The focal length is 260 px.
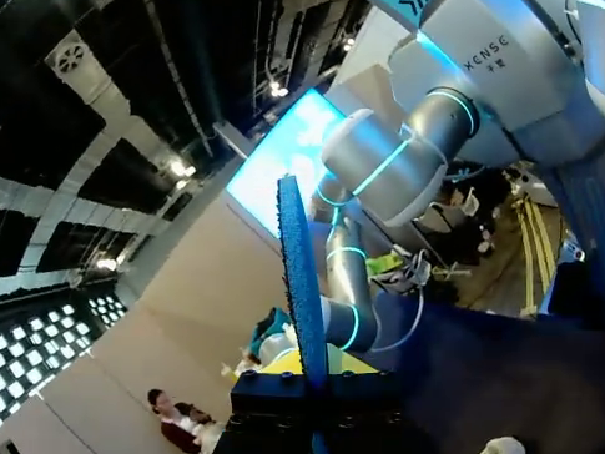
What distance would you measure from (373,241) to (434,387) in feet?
5.99

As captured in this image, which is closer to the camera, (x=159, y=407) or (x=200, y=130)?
(x=159, y=407)

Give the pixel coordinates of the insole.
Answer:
(300, 282)

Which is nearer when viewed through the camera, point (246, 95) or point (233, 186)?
point (233, 186)

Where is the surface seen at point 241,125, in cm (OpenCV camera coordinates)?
(-162.3, -267.6, 645.7)

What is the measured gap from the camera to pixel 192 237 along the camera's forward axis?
2.33 metres

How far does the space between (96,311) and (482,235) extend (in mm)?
7363

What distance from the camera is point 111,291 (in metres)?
5.44

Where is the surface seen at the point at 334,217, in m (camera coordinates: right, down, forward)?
(0.076, -0.022, 0.619)

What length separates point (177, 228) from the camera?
20.781 feet

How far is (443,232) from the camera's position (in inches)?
76.85

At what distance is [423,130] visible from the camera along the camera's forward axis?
1.265 ft

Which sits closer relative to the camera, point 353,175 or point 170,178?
point 353,175

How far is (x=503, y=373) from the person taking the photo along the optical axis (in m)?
0.35

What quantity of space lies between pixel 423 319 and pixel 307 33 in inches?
256.35

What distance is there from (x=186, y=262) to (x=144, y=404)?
4.857 feet

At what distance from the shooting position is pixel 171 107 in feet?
13.86

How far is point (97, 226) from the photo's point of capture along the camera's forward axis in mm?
4381
